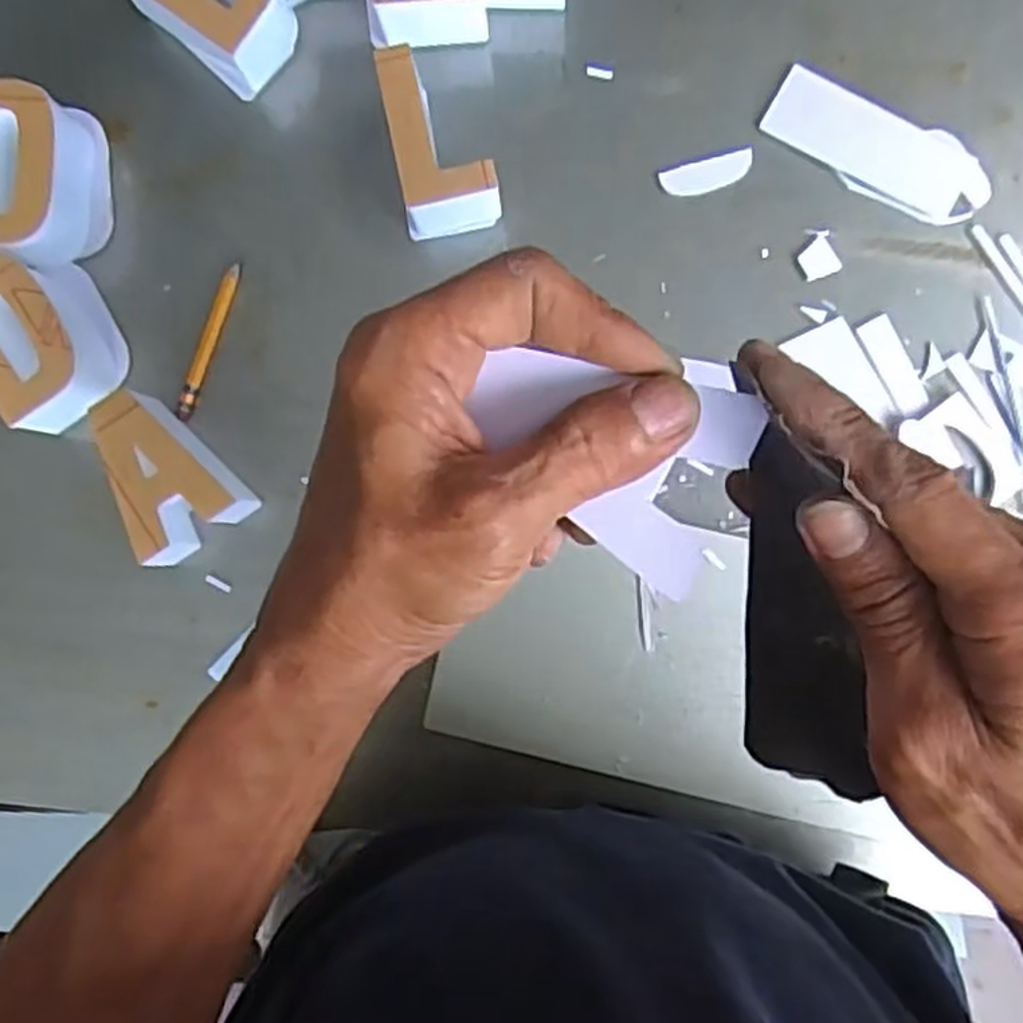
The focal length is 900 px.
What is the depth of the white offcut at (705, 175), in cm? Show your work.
Edge pixels: (660, 187), (752, 162)
Physical size across the line of sight ≈ 5.1 cm
Apparent size = √((752 − 660)² + (187 − 162)²) = 95 px
Distance from the camera = focal length × physical size ÷ apparent size = 900 × 5.1 ÷ 95 = 48.3 cm
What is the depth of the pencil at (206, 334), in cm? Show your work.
Edge pixels: (237, 263), (180, 420)
Physical size across the line of sight ≈ 9.2 cm
Apparent size = √((237 − 180)² + (420 − 263)²) = 167 px
Distance from the camera = focal length × physical size ÷ apparent size = 900 × 9.2 ÷ 167 = 49.6 cm
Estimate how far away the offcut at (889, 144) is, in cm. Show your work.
Edge pixels: (771, 101), (989, 201)
Physical size across the line of sight ≈ 12.8 cm
Apparent size = √((989 − 771)² + (201 − 101)²) = 240 px
Distance from the camera = focal length × physical size ÷ apparent size = 900 × 12.8 ÷ 240 = 48.0 cm
